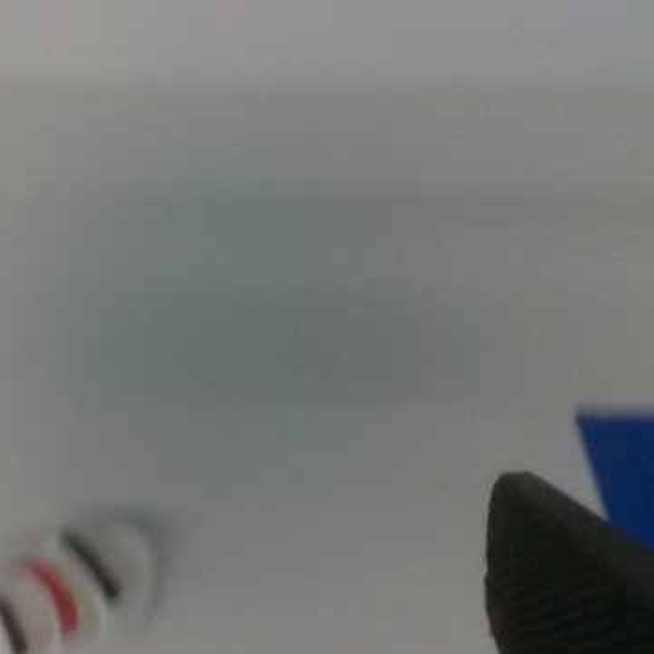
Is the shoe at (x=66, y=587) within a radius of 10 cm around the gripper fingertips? no
